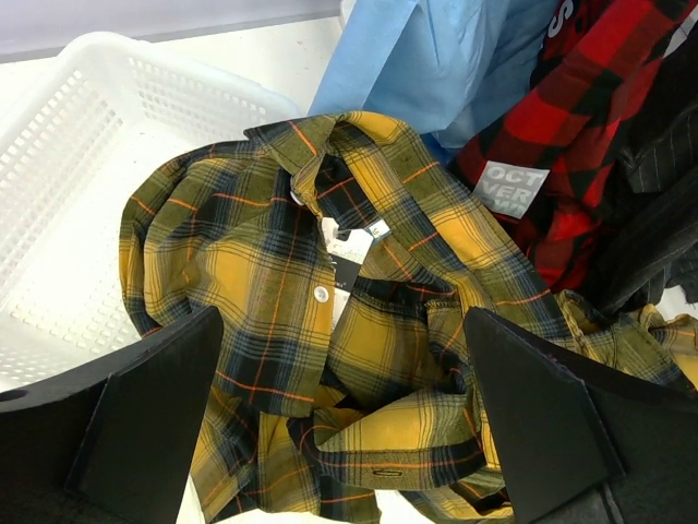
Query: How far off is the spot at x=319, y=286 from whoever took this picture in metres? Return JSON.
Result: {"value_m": 0.306}
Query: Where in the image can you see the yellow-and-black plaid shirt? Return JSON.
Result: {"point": [263, 274]}
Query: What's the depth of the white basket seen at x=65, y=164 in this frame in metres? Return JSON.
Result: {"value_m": 0.462}
